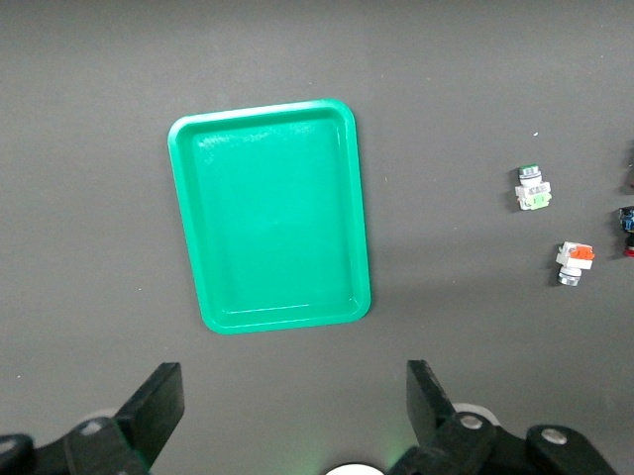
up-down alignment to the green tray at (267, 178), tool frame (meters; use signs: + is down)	-0.12
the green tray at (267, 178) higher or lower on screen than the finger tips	higher
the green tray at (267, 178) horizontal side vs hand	left
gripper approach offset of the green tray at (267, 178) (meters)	0.42
